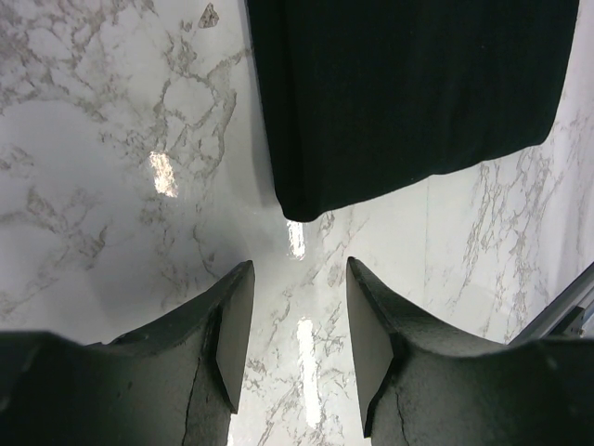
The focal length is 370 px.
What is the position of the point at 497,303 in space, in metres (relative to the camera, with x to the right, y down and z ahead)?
(0.181, 0.073, 0.333)

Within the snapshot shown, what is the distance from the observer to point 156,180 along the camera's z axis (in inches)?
4.84

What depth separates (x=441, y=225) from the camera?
0.242m

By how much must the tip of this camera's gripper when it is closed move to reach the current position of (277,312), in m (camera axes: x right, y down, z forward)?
(-0.010, 0.022, 0.020)

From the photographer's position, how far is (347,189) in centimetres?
15.9

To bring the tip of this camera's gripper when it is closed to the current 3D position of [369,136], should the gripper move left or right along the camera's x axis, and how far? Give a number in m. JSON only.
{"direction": "right", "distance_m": 0.032}

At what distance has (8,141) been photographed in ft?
0.318

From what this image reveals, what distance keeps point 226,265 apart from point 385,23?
12.3 cm

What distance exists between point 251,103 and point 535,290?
39.1 cm

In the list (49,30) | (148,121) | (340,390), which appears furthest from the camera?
(340,390)

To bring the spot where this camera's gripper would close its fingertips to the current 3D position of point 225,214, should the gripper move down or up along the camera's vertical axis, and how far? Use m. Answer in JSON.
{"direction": "up", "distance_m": 0.023}

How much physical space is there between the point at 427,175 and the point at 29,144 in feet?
0.562

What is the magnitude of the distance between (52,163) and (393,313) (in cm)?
10.4

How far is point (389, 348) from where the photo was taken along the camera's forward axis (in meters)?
0.075

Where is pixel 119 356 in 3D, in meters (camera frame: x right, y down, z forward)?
(-0.021, 0.015, 0.042)

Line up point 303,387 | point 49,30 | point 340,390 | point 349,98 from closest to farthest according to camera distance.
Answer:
point 49,30
point 349,98
point 303,387
point 340,390

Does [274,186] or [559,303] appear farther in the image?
[559,303]

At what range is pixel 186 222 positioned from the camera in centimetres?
13.3

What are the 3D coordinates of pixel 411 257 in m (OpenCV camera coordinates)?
(0.069, 0.021, 0.228)

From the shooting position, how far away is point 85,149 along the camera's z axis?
0.355 feet

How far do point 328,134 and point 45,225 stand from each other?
0.334ft

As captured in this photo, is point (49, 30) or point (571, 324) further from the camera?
point (571, 324)

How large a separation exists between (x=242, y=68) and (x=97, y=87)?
5.0cm

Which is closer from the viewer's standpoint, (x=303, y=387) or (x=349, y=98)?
(x=349, y=98)

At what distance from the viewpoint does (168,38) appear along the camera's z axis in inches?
4.57

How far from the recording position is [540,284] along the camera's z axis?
0.399m

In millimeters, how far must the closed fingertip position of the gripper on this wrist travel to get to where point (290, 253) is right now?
18
